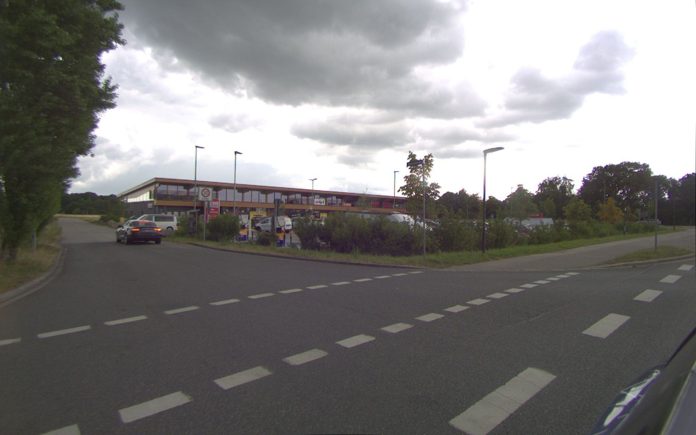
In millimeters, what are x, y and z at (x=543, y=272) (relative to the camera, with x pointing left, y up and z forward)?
(-5297, -1516, 9524)

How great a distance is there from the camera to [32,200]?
1044cm

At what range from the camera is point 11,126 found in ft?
31.5

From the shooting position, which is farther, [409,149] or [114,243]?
[114,243]

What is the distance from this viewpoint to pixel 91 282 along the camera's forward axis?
8.65 meters

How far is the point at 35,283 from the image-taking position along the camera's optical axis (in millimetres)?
8346

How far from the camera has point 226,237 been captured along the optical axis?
74.7 feet

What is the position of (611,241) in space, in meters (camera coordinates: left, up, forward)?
(-17.16, -1.73, 23.00)

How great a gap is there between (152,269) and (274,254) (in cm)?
502

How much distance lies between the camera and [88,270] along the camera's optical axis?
10604mm

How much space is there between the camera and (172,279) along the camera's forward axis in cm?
886

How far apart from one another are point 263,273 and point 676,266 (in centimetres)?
1190

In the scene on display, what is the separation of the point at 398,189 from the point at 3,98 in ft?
51.1

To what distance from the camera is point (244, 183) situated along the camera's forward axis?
247 feet

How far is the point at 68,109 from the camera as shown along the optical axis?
10.6m

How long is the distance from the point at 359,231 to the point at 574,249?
10.5m

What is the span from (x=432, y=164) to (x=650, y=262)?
384 inches

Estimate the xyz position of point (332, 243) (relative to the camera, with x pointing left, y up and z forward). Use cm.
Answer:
(66, -171, 2098)

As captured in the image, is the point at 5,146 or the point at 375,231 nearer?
the point at 5,146

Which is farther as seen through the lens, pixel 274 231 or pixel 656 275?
pixel 274 231

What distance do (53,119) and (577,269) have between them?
15604mm

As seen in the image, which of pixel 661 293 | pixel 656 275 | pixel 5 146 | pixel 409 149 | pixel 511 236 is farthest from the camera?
pixel 511 236

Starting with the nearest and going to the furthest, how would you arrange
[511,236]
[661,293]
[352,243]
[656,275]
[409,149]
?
[661,293], [656,275], [352,243], [409,149], [511,236]
